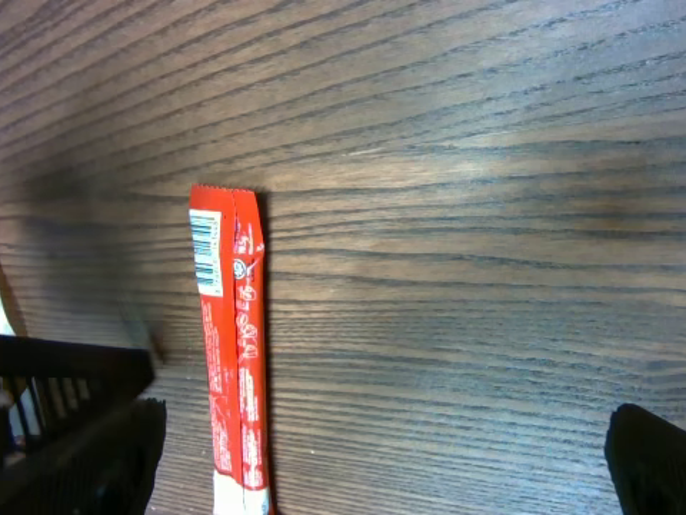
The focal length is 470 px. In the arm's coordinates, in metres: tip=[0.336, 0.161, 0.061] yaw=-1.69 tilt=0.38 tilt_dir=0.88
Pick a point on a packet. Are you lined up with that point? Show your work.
Packet: at (227, 241)
Going straight down, the gripper lands at: (452, 315)
Gap right in the image ≈ -0.084 m
Gap up in the image ≈ 0.021 m
Image right, in the arm's axes = (cos(yaw), sin(yaw)) = (cos(-1.69), sin(-1.69)) = (-0.119, -0.993)
Image up, in the arm's axes = (-sin(yaw), cos(yaw)) = (0.993, -0.119)
Move = gap right × image right + gap up × image up = -0.084 × (-0.119, -0.993) + 0.021 × (0.993, -0.119) = (0.031, 0.081) m
Goal = tip + move = (0.336, 0.161) + (0.031, 0.081) = (0.367, 0.242) m
Length of the move = √(0.031² + 0.081²) = 0.087 m
Lined up (within 0.02 m)? 0.087 ≥ 0.02, so no
